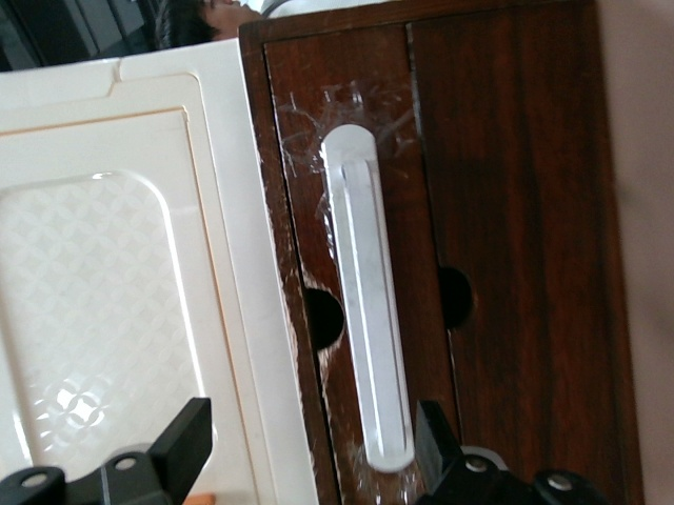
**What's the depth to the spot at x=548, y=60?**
23.9 centimeters.

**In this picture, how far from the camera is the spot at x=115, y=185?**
25.0 centimeters.

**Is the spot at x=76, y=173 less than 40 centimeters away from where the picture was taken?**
Yes.

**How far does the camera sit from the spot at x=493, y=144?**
24.4 centimeters.

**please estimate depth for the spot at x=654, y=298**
23.1 centimeters.

